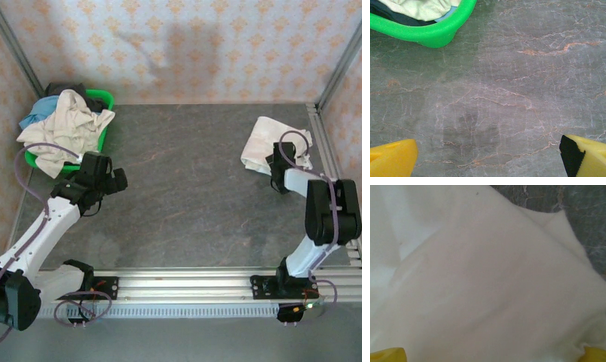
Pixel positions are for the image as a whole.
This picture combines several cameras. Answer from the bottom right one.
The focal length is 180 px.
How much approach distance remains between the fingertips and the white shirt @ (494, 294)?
Still 34 millimetres.
